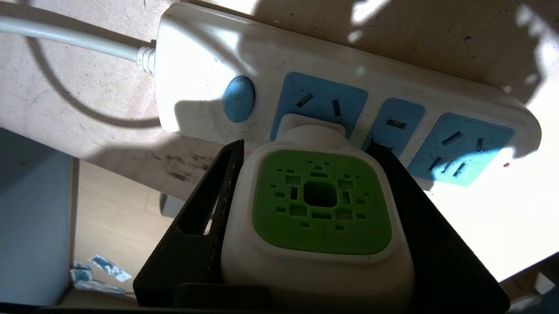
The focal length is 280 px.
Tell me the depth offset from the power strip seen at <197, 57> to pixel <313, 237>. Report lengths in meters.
-0.036

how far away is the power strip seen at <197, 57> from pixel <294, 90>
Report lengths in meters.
0.042

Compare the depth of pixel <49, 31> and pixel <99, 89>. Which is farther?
pixel <99, 89>

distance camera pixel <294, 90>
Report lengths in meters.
0.117

